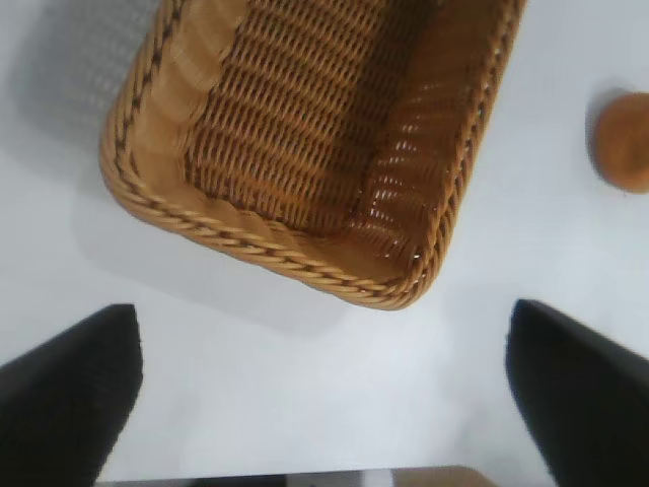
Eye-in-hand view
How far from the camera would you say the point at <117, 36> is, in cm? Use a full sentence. From the lens, the point at <117, 36> is about 32.3 cm away.
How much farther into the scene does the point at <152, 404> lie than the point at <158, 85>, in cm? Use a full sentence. The difference in camera distance, the point at <152, 404> minus the point at <158, 85>, is 6.5 cm.
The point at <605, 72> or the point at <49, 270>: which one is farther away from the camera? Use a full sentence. Between the point at <605, 72> and the point at <49, 270>, the greater distance from the camera belongs to the point at <605, 72>.
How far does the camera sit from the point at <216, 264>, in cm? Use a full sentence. The point at <216, 264> is at a depth of 33.7 cm.
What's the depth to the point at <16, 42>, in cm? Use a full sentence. From the lens, the point at <16, 42> is about 30.5 cm away.
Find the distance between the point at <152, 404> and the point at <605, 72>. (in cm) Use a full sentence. In the real scene, the point at <152, 404> and the point at <605, 72> are separated by 45.4 cm, point to point.
